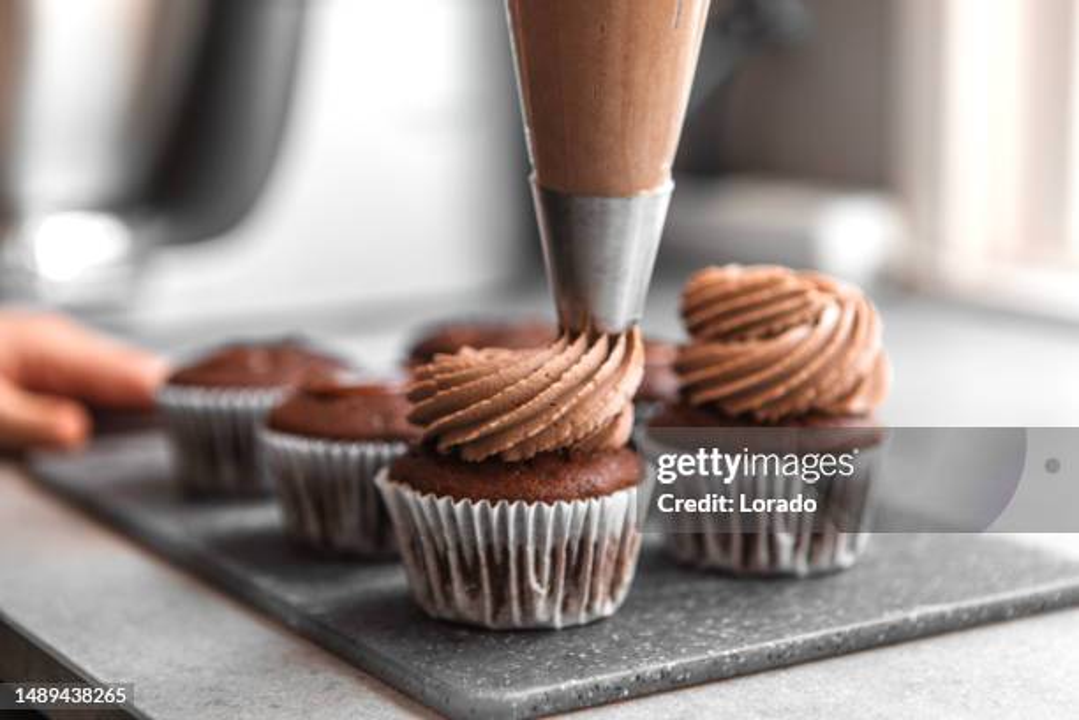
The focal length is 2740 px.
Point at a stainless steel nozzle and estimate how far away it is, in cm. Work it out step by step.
Pixel: (600, 255)
Edges: (596, 329), (603, 198)
Apparent size = sqrt((603 - 596)**2 + (329 - 198)**2) = 131 px
Physical size ~ 3.4 cm
Distance from the camera = focal length * physical size / apparent size = 2740 * 3.4 / 131 = 71.1 cm
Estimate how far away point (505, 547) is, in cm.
72.6
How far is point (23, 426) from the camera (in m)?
0.963
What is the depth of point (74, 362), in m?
0.989
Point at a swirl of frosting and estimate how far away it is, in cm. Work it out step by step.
Pixel: (531, 397)
Edges: (409, 415), (639, 383)
Apparent size = sqrt((639 - 409)**2 + (415 - 383)**2) = 232 px
Physical size ~ 6.1 cm
Distance from the camera = focal length * physical size / apparent size = 2740 * 6.1 / 232 = 72.0 cm
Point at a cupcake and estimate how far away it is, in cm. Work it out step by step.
Pixel: (774, 419)
Edges: (767, 574), (781, 270)
Apparent size = sqrt((781 - 767)**2 + (574 - 270)**2) = 304 px
Physical size ~ 8.6 cm
Distance from the camera = focal length * physical size / apparent size = 2740 * 8.6 / 304 = 77.5 cm
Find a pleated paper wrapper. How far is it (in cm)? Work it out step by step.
Pixel: (515, 555)
Edges: (399, 547), (635, 565)
Apparent size = sqrt((635 - 399)**2 + (565 - 547)**2) = 237 px
Physical size ~ 6.3 cm
Distance from the camera = focal length * physical size / apparent size = 2740 * 6.3 / 237 = 72.8 cm
